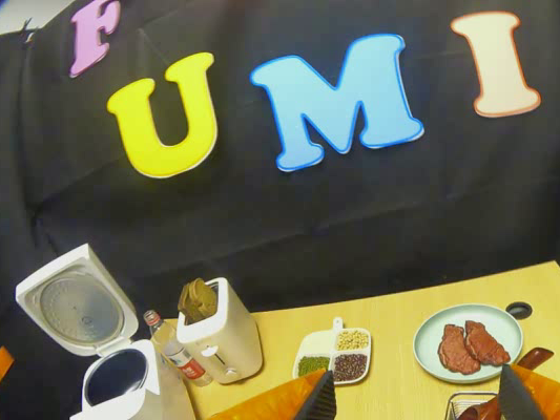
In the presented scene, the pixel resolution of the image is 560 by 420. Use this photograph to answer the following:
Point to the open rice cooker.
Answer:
(108,353)

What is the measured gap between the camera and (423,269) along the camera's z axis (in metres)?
0.768

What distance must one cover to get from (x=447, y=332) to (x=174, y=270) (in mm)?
733

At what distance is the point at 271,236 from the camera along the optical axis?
0.839 m

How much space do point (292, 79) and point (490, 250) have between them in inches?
26.56

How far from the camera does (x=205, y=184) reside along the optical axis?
0.835m

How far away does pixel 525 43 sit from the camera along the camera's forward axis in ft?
1.780

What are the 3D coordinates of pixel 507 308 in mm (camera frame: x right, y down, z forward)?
(420, 216, 503)

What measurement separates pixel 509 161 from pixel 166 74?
878 mm

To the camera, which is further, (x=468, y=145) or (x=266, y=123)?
(x=266, y=123)

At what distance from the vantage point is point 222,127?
0.785 meters

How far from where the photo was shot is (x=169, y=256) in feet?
3.004

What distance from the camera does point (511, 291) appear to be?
541 millimetres

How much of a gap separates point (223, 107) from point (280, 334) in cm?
59.9

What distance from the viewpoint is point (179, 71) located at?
2.494ft

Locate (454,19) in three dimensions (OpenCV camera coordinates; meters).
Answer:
(0.339, -0.518, 0.588)

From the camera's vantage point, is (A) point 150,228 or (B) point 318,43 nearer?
(B) point 318,43
